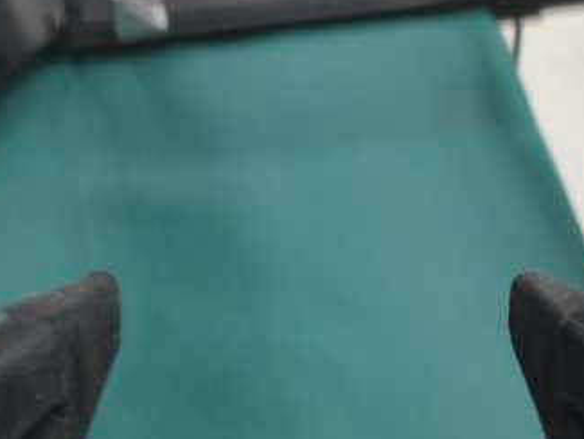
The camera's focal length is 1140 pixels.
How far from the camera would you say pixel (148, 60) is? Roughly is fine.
Around 62 cm.

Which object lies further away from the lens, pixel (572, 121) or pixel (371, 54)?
Pixel (572, 121) is the more distant one.

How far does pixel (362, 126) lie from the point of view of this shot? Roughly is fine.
Approximately 59 cm.

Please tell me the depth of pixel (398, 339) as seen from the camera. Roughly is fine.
That's 49 cm.

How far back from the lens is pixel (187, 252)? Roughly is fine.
It's roughly 52 cm from the lens.

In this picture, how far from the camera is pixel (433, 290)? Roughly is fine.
That's 51 cm.

